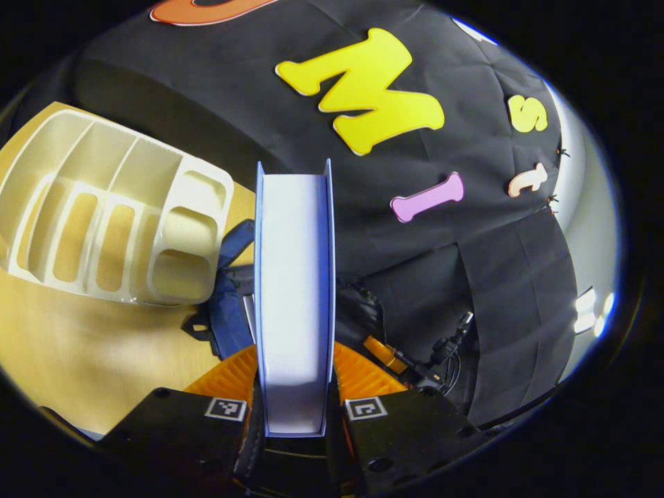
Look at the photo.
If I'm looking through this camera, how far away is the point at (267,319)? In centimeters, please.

9.9 centimeters

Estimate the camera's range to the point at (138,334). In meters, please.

0.241 meters

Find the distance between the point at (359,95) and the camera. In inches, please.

13.6 inches

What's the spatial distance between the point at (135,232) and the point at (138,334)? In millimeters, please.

218 millimeters

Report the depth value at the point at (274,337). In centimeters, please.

9.8 centimeters

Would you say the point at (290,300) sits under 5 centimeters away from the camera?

no

